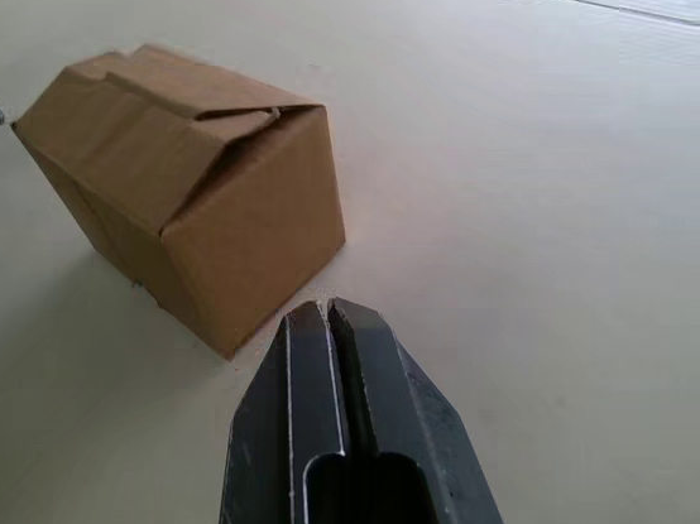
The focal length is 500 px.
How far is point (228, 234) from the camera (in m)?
0.153
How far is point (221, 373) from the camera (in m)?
0.183
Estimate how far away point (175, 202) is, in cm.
14.0
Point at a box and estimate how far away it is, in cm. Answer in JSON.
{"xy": [192, 168], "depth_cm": 14.3}
